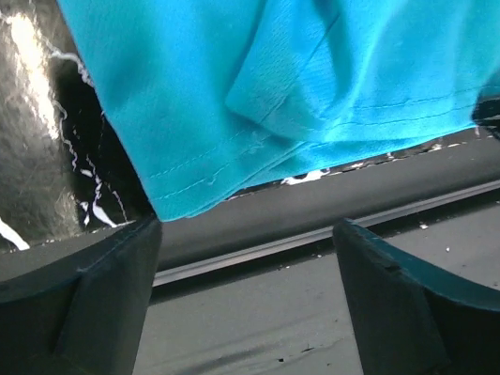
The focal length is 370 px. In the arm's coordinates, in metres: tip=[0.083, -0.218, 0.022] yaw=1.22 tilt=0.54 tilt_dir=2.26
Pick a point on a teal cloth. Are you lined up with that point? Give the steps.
Teal cloth: pixel (245, 70)
Going straight down, the gripper lands at: (235, 209)
Offset right in the image ≈ -0.001 m
Offset up in the image ≈ 0.062 m
Image right, in the arm's axes = (cos(yaw), sin(yaw)) = (cos(1.22), sin(1.22)) = (0.344, 0.939)
Image up, in the arm's axes = (-sin(yaw), cos(yaw)) = (-0.939, 0.344)
Move = offset right * image right + offset up * image up = -0.001 * (0.344, 0.939) + 0.062 * (-0.939, 0.344) = (-0.059, 0.020) m
New position = tip + move = (0.083, -0.218) + (-0.059, 0.020) = (0.024, -0.198) m
Distance to move = sqrt((-0.059)^2 + 0.020^2) = 0.062 m
Lined up (within 0.02 m)? 0.062 >= 0.02, so no
